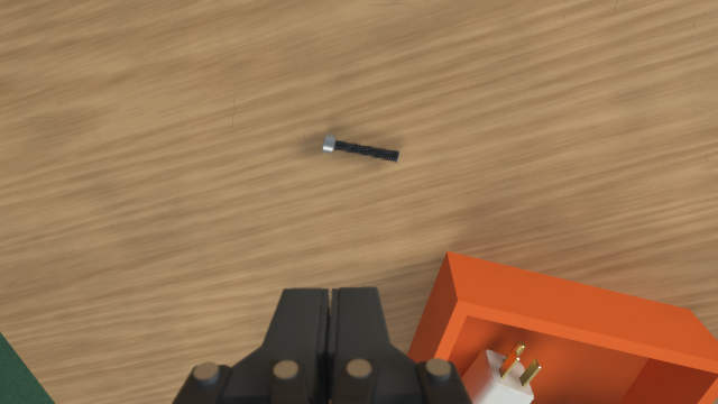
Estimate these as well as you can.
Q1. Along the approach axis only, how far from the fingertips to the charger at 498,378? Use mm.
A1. 87

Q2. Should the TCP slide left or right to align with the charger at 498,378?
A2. right

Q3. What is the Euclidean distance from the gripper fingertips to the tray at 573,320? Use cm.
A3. 14.2

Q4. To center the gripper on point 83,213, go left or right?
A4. left

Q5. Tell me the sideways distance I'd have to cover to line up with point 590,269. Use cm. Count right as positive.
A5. +12.7

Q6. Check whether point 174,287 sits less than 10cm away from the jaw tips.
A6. nope

